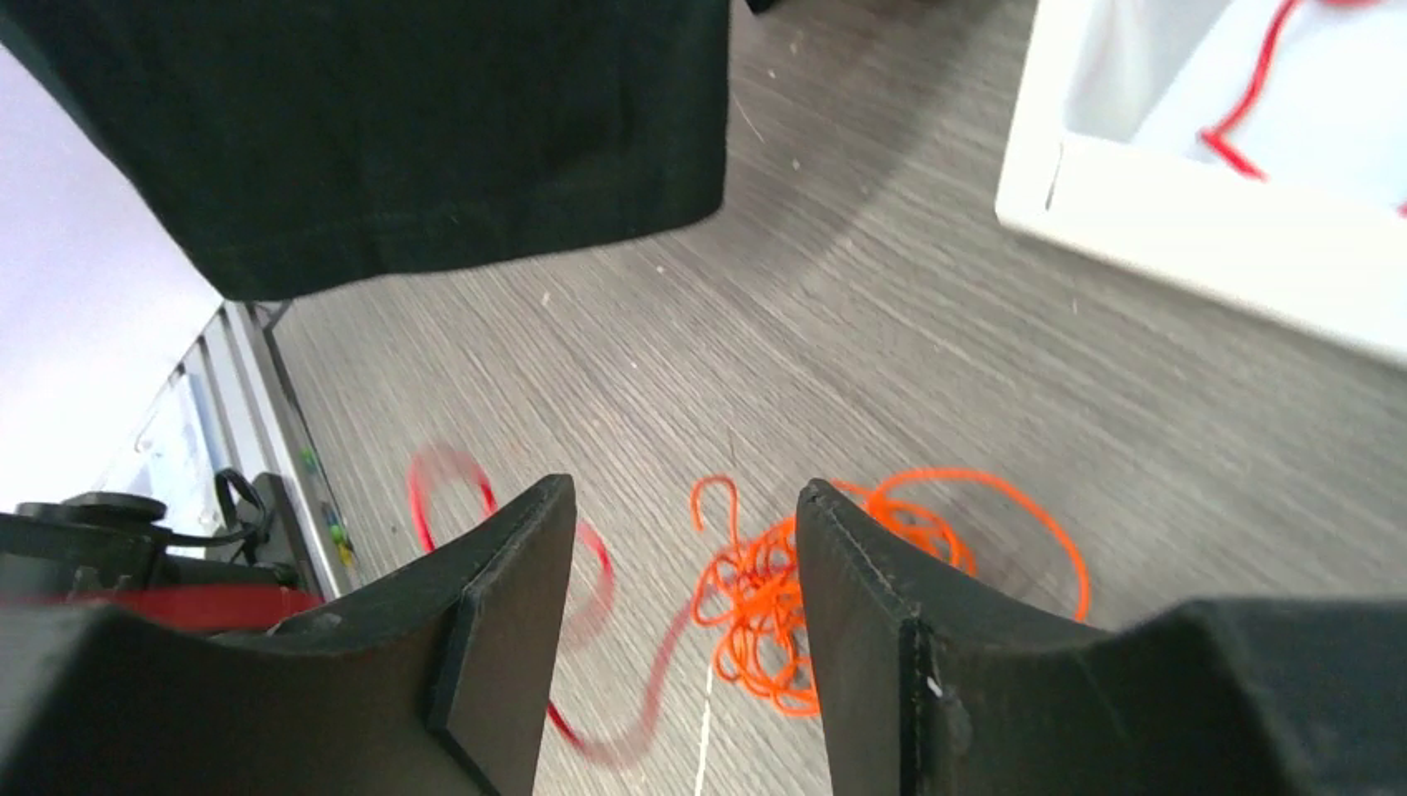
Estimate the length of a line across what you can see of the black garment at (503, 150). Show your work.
Real size ≈ 15.2 cm
Edges: (103, 150), (724, 150)
Size in the image = 724 - 103 = 621 px
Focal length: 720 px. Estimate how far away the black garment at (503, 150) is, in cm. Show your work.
Distance = focal length * real size / size in the image = 720 * 15.2 / 621 = 17.6 cm
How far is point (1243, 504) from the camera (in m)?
0.18
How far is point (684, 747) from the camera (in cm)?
24.3
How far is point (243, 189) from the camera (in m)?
0.18
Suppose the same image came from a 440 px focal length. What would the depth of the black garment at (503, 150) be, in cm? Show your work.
Distance = focal length * real size / size in the image = 440 * 15.2 / 621 = 10.8 cm
